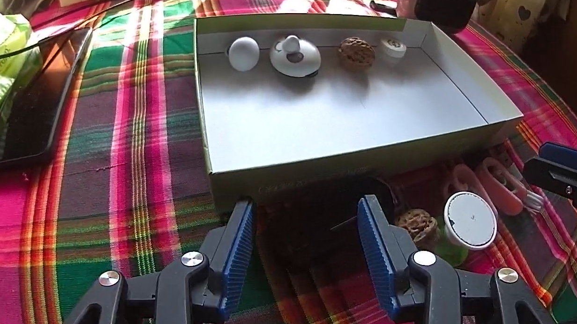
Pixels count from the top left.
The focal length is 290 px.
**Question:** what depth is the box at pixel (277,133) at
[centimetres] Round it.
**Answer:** around 18 cm

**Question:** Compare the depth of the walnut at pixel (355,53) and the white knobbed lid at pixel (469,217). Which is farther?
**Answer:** the walnut

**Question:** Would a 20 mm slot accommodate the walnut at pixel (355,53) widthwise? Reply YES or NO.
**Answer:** NO

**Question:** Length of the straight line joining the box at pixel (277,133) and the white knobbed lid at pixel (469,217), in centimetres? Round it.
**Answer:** around 12 cm

